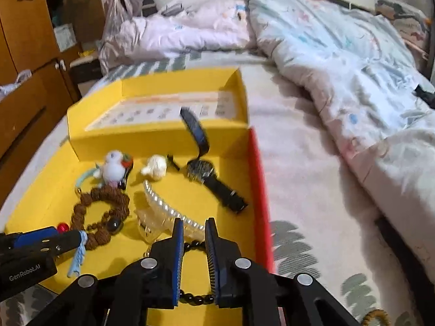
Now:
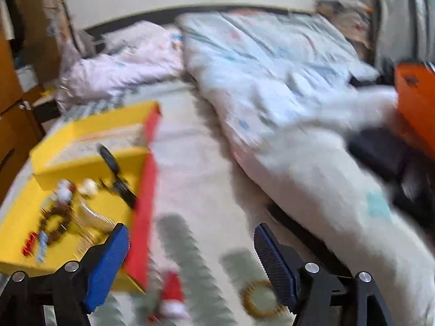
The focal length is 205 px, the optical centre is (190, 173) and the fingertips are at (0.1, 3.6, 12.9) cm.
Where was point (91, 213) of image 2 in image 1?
[163, 208]
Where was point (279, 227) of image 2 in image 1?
[385, 248]
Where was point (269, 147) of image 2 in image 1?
[386, 152]
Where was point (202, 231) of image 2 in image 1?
[319, 247]
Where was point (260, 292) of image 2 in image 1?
[372, 322]
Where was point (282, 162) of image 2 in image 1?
[406, 173]
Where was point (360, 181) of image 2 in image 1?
out of view
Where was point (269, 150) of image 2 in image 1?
[387, 155]
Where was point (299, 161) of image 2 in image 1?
[422, 177]
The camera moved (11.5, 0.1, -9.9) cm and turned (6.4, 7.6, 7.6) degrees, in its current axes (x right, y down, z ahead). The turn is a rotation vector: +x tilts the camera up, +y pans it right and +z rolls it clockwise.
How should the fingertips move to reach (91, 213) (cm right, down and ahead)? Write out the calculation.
Same point in image 1: (163, 208)
Lens distortion: too large to triangulate
Depth ≈ 29.3 cm
Right of the camera ≈ -15.7 cm
Down from the camera ≈ 6.4 cm
Offset = (right, down, depth) - fingertips = (-15.7, 6.4, 29.3) - (0.1, 3.6, 12.9) = (-15.8, 2.8, 16.4) cm
Between the fingers? no
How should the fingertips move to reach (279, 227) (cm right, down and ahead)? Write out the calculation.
Same point in image 1: (385, 248)
Lens distortion: too large to triangulate
Depth ≈ 29.3 cm
Right of the camera ≈ 13.9 cm
Down from the camera ≈ 8.5 cm
Offset = (right, down, depth) - fingertips = (13.9, 8.5, 29.3) - (0.1, 3.6, 12.9) = (13.8, 4.9, 16.4) cm
Between the fingers? no
